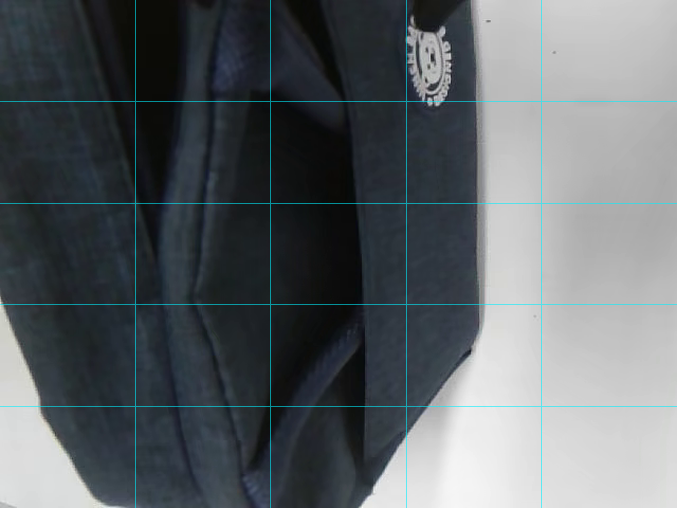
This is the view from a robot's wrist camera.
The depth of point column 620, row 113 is 25.7 cm.
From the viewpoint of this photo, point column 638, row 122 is 25.6 cm away.
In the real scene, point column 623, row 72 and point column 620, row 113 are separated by 1.9 cm, point to point.
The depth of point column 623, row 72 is 25.2 cm.
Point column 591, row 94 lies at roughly 25.9 cm from the camera.
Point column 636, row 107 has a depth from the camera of 25.5 cm.
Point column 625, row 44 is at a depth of 24.8 cm.
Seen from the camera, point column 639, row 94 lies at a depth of 25.3 cm.
